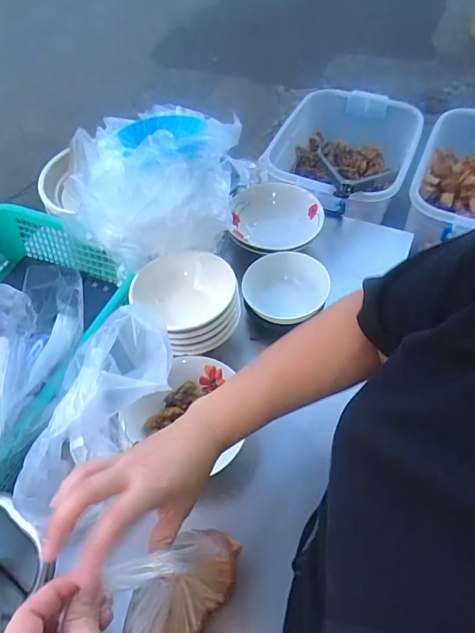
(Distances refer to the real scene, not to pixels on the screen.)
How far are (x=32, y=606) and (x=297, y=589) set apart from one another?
20.9 cm

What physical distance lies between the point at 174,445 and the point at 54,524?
0.10 m

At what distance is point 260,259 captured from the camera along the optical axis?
61.7 cm

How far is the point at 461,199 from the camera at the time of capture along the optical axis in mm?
813

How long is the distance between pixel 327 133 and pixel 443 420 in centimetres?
86.9

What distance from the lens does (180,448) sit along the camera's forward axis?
332mm

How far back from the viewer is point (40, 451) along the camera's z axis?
326 mm

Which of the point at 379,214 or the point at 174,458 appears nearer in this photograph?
the point at 174,458

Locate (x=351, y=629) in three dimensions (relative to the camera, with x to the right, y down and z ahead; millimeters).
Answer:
(56, 156, 213)

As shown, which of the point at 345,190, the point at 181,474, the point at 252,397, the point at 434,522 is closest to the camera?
the point at 434,522

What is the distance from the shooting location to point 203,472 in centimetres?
33.6

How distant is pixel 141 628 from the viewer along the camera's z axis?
33.7 centimetres

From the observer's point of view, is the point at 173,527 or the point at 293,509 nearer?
the point at 173,527

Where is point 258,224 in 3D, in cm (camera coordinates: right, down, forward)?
(3.5, -15.0, 69.6)

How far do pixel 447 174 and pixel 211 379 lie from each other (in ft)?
2.05

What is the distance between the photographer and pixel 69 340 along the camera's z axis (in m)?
0.43

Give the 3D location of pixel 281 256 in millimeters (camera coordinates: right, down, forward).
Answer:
(64, -86, 622)

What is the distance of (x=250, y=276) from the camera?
614mm

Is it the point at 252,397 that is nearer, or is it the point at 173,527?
the point at 173,527

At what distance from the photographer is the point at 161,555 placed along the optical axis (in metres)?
0.31

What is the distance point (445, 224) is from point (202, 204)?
0.41 meters

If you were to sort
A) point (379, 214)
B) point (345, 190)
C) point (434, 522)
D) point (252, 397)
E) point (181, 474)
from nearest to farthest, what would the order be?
1. point (434, 522)
2. point (181, 474)
3. point (252, 397)
4. point (345, 190)
5. point (379, 214)

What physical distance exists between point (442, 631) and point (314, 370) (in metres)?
0.21
